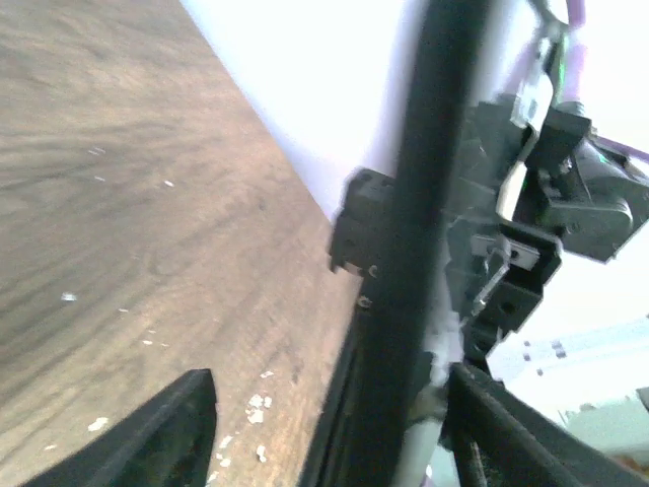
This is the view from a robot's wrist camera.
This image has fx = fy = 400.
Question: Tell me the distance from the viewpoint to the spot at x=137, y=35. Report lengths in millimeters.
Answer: I'd estimate 443 mm.

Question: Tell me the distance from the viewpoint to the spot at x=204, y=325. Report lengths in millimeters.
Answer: I'd estimate 326 mm.

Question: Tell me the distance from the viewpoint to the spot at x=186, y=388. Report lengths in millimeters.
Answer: I'd estimate 84 mm.

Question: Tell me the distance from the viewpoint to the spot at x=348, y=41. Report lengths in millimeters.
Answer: I'd estimate 603 mm.

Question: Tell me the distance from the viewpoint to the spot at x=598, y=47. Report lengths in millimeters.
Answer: I'd estimate 525 mm.

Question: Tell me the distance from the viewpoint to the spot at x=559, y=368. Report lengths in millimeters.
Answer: I'd estimate 367 mm.

